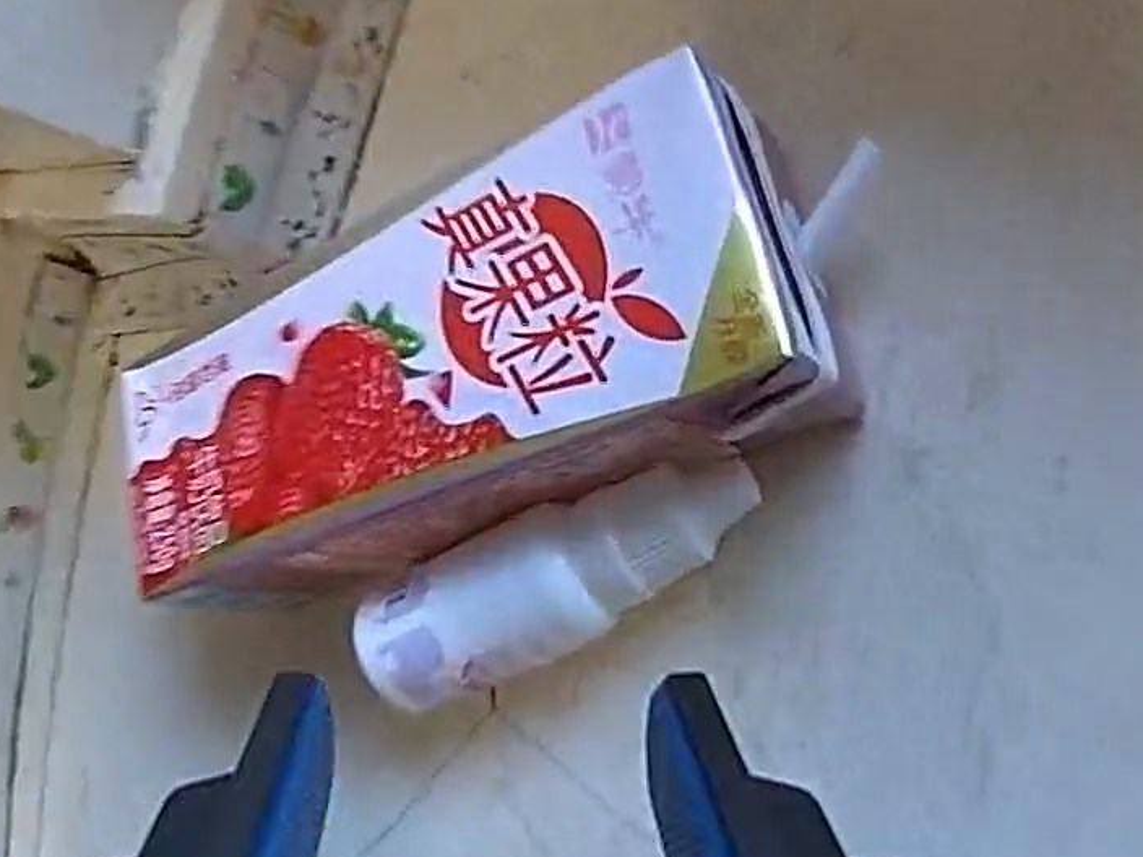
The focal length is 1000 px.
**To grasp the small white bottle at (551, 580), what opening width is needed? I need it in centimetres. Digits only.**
2.3

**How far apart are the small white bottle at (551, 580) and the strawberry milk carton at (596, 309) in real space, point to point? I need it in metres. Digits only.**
0.045

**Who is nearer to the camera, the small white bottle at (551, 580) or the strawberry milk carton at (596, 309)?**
strawberry milk carton

